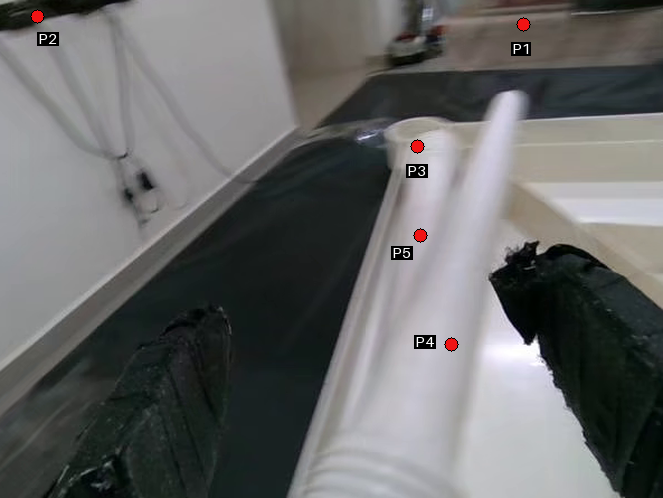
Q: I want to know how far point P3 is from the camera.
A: around 317 millimeters
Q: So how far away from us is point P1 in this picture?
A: around 925 millimeters
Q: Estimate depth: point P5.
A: around 244 millimeters
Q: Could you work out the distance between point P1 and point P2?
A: around 1164 millimeters
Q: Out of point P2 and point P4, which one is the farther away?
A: point P2
